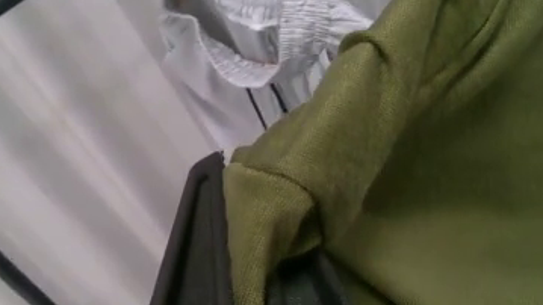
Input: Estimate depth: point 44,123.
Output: 1079 mm
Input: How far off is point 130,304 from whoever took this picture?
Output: 1359 mm
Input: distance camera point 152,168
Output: 1248 mm
